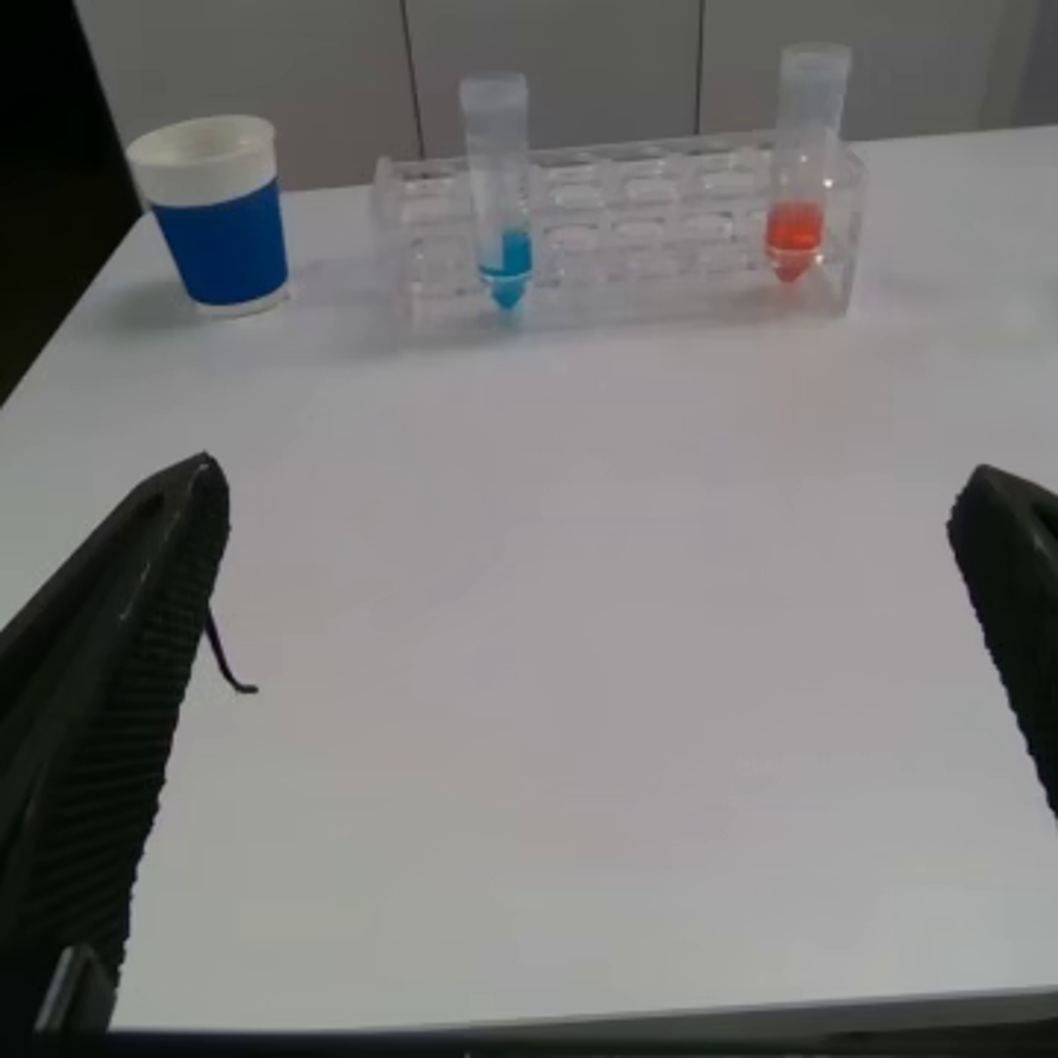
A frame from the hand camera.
By my estimate, the blue-banded paper cup at pixel 201,160 is 0.478 m from the camera.
The direct distance between the blue-banded paper cup at pixel 201,160 and the blue test tube at pixel 495,92 works out to 0.155 m.
To grasp the blue-banded paper cup at pixel 201,160, the gripper must open about 0.062 m.
